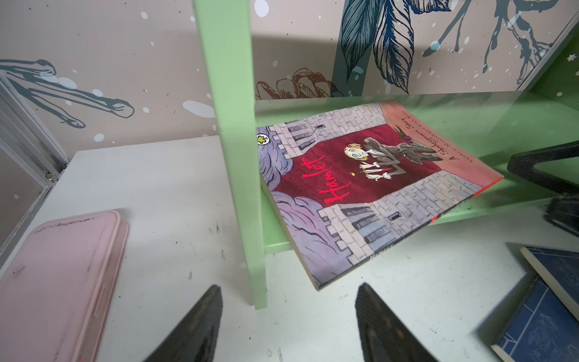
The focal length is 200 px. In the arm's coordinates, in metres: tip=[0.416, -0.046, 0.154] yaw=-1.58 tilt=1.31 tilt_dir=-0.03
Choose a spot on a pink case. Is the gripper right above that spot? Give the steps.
Pink case: pixel (57, 282)
Going straight down, the gripper lands at: (280, 355)
Error right in the image ≈ -0.214 m
Error up in the image ≈ 0.046 m
Image right, in the arm's axes = (cos(yaw), sin(yaw)) = (cos(-1.58), sin(-1.58)) = (-0.009, -1.000)
Image up, in the arm's axes = (-sin(yaw), cos(yaw)) = (1.000, -0.009)
Move = error right · image right + error up · image up = -0.214 · (-0.009, -1.000) + 0.046 · (1.000, -0.009) = (0.048, 0.214) m
New position = tip + move = (0.416, -0.046) + (0.048, 0.214) = (0.464, 0.168) m
Length of the move = √(0.048² + 0.214²) = 0.219 m
Lined up (within 0.02 m)? 0.219 ≥ 0.02, so no
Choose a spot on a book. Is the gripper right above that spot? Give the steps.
Book: pixel (362, 175)
Going straight down, the gripper lands at: (280, 355)
Error right in the image ≈ 0.062 m
Error up in the image ≈ 0.089 m
Image right, in the arm's axes = (cos(yaw), sin(yaw)) = (cos(-1.58), sin(-1.58)) = (-0.009, -1.000)
Image up, in the arm's axes = (-sin(yaw), cos(yaw)) = (1.000, -0.009)
Move = error right · image right + error up · image up = 0.062 · (-0.009, -1.000) + 0.089 · (1.000, -0.009) = (0.088, -0.063) m
New position = tip + move = (0.416, -0.046) + (0.088, -0.063) = (0.504, -0.109) m
Length of the move = √(0.088² + (-0.063)²) = 0.108 m
Lined up (within 0.02 m)? 0.108 ≥ 0.02, so no
